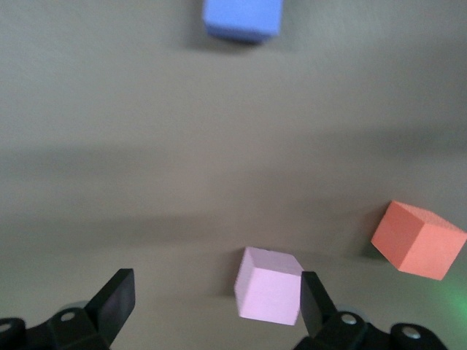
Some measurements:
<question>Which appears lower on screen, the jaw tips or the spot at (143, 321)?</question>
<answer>The spot at (143, 321)</answer>
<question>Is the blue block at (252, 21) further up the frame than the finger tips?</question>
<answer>Yes</answer>
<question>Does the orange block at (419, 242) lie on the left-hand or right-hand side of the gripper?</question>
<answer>Right</answer>
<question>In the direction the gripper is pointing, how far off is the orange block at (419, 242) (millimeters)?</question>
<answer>133 mm</answer>
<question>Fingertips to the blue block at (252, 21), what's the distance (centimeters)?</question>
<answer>19.4 cm</answer>
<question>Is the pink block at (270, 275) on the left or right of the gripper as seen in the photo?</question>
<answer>Right</answer>
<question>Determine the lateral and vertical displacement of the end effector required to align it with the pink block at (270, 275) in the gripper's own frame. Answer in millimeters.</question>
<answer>45 mm right / 48 mm down</answer>
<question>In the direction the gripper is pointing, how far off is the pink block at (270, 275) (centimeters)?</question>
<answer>12.1 cm</answer>
